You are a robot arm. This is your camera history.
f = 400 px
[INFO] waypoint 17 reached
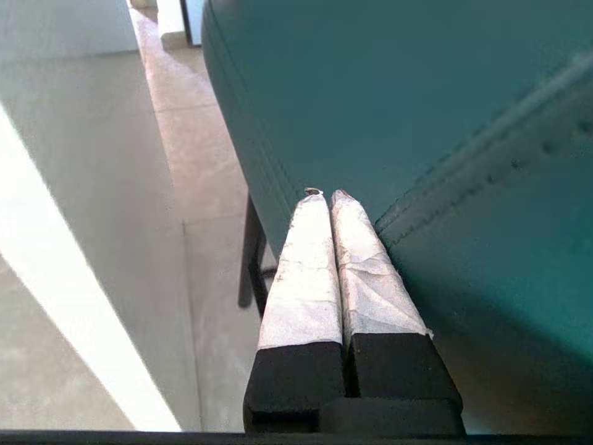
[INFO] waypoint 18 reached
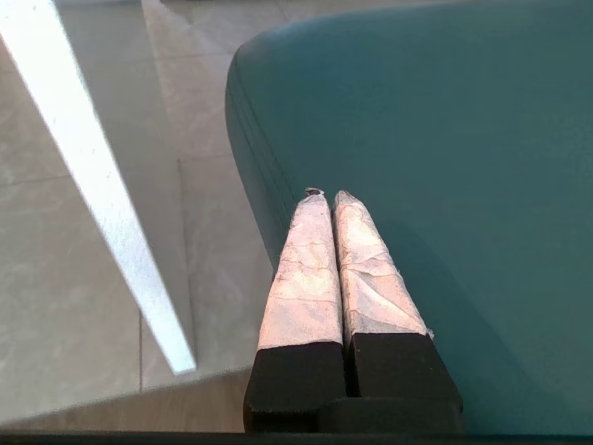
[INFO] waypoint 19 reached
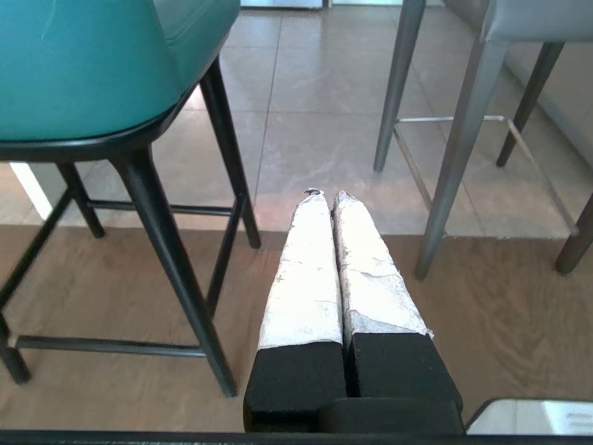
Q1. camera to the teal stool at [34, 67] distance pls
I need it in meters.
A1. 0.296m

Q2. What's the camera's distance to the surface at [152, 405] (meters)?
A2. 0.737m

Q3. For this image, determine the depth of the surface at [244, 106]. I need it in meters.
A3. 1.518m

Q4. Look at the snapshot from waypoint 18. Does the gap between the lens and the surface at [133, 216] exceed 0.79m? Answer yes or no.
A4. No

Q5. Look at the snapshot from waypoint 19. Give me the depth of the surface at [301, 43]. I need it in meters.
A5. 1.943m

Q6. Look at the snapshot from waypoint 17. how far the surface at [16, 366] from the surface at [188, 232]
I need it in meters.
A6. 0.465m

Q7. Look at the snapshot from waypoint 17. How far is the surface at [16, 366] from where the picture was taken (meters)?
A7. 0.778m

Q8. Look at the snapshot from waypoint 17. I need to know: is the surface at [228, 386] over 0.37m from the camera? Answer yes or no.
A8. Yes

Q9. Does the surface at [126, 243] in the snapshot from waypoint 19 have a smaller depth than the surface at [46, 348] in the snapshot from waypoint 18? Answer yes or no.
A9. No

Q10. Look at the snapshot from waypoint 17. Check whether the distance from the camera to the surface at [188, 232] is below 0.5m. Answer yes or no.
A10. No

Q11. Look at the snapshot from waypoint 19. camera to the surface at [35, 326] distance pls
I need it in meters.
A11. 0.846m

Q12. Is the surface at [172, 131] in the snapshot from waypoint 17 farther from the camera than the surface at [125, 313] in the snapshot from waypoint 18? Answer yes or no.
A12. Yes

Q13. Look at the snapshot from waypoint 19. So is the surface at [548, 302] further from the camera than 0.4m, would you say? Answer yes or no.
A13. Yes

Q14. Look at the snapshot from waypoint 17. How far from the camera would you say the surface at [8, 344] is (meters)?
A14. 0.810m

